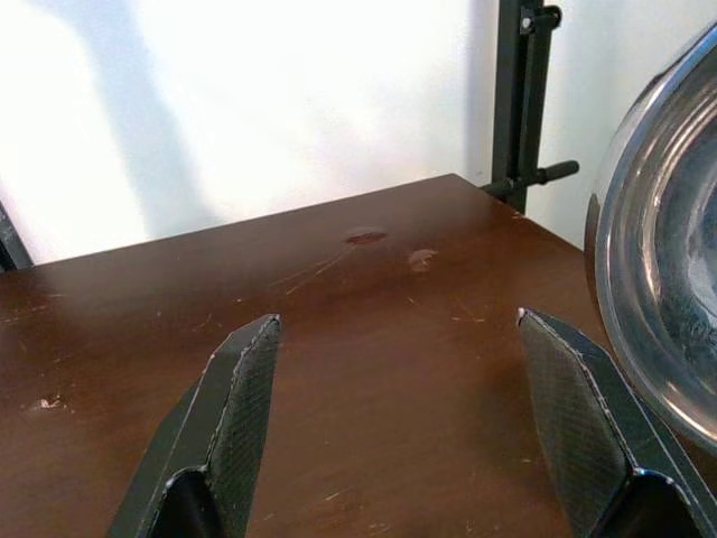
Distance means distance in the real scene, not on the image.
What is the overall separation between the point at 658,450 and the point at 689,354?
141 millimetres

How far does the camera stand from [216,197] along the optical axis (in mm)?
820

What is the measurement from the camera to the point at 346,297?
378 mm

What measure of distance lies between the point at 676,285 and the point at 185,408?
0.19 m

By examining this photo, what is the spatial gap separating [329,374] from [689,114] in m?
0.23

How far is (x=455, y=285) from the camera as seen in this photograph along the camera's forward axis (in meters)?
0.38

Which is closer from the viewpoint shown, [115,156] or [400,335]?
[400,335]

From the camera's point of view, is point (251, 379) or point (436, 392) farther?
point (436, 392)

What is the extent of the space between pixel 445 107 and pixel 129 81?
1.811 feet

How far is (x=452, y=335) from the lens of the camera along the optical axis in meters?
0.32

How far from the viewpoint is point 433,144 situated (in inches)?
36.01

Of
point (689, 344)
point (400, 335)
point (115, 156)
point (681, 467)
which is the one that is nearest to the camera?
point (681, 467)

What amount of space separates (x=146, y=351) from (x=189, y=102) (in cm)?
51.5

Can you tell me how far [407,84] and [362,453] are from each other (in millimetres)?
734

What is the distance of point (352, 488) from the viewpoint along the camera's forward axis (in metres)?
0.23

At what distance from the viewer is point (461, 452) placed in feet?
0.79

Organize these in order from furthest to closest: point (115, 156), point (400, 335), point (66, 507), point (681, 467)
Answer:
point (115, 156), point (400, 335), point (66, 507), point (681, 467)

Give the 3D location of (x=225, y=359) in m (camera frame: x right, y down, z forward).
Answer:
(-0.027, 0.018, 0.087)

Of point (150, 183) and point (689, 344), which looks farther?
point (150, 183)

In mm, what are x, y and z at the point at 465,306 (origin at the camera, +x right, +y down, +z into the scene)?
(78, 32, 352)

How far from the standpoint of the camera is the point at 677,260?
18.2 cm

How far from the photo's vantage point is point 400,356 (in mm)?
307

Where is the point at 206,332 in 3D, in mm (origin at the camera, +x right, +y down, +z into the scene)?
(-124, 53, 356)
